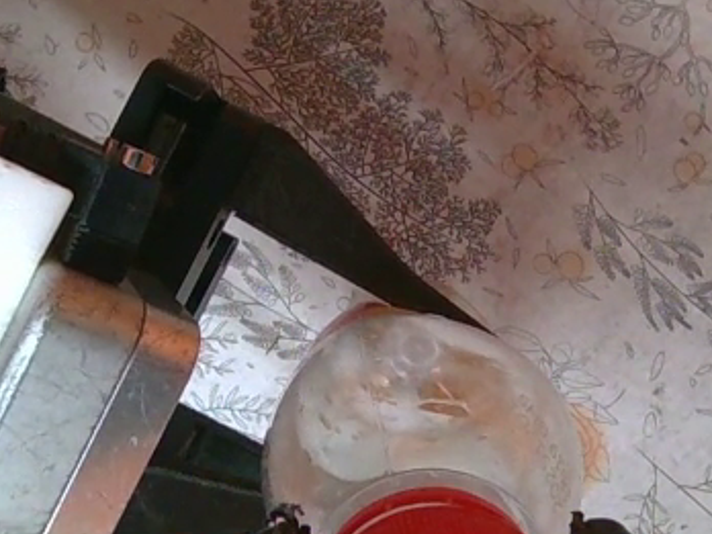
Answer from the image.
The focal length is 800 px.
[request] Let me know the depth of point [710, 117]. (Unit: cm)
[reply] 31 centimeters
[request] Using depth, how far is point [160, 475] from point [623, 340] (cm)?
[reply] 21 centimeters
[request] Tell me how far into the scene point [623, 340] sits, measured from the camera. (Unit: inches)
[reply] 13 inches
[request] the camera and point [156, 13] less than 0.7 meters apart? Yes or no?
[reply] yes
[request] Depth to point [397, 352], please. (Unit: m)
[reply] 0.14 meters
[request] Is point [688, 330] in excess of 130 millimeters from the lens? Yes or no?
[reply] yes
